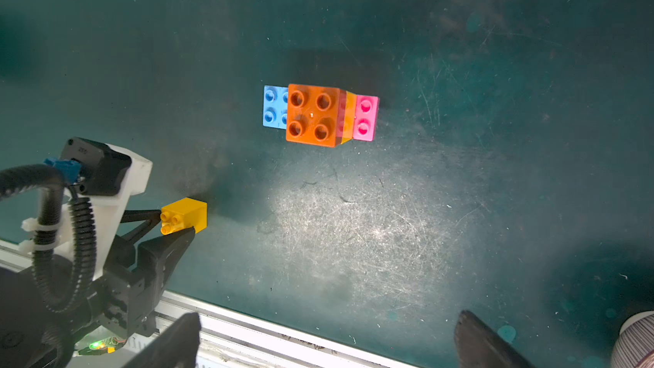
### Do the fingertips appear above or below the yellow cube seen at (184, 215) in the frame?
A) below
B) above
A

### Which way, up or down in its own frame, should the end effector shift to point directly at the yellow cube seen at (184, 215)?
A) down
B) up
A

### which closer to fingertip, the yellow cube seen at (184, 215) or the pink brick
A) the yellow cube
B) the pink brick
B

